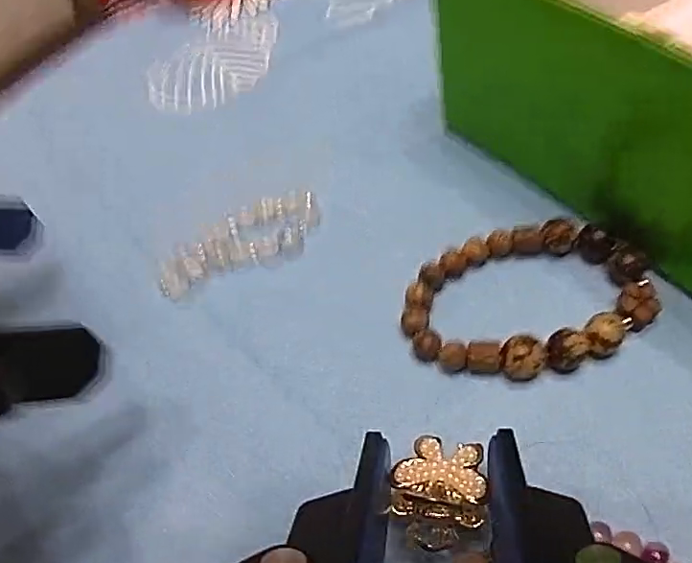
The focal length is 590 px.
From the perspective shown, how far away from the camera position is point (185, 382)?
0.17 meters

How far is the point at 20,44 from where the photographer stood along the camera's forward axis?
36.5 centimetres

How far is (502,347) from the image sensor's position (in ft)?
0.50

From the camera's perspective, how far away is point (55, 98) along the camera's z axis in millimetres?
303

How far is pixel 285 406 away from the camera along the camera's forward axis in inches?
6.38

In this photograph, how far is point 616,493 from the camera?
12.8 centimetres

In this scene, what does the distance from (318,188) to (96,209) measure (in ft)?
0.32

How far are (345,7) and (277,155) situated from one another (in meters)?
0.12

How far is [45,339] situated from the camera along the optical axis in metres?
0.12

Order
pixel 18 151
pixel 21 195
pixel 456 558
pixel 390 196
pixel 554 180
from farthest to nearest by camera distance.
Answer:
pixel 18 151 > pixel 21 195 > pixel 390 196 > pixel 554 180 > pixel 456 558

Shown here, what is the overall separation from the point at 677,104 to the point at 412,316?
91 mm

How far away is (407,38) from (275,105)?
7.3cm

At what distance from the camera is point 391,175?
0.21m

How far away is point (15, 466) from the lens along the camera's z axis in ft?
0.54

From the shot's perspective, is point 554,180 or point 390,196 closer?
point 554,180

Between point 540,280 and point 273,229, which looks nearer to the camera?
point 540,280

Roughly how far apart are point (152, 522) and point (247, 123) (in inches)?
6.46

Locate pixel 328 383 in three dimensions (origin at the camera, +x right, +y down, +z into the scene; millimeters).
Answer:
(-5, 28, 164)

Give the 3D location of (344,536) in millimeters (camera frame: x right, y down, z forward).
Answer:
(-1, 40, 88)

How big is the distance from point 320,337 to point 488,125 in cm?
9.1

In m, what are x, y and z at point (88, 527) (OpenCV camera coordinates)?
(-0.077, 0.069, 0.150)

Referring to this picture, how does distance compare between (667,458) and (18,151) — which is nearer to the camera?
(667,458)

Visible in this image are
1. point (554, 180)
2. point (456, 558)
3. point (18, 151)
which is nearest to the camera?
point (456, 558)
